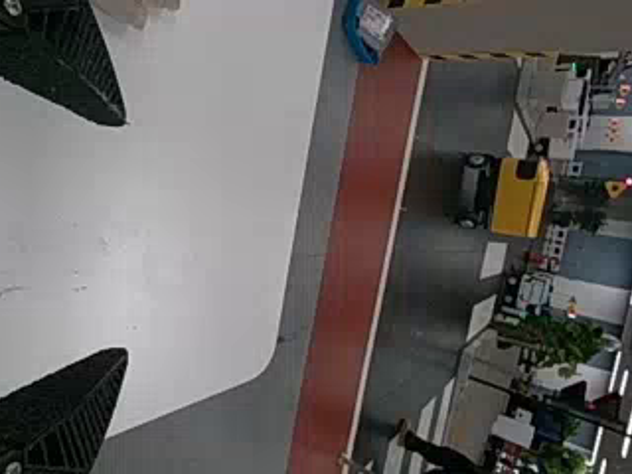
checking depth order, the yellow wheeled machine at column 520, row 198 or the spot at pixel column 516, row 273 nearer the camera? yellow wheeled machine at column 520, row 198
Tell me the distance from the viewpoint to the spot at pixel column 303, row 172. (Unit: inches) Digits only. 20.5
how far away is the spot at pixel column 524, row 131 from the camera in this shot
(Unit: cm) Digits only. 662.4
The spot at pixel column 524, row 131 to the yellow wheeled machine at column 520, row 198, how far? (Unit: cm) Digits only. 317.7
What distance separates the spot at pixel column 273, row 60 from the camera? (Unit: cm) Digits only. 43.9
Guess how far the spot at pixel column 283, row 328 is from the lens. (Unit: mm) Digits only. 2046
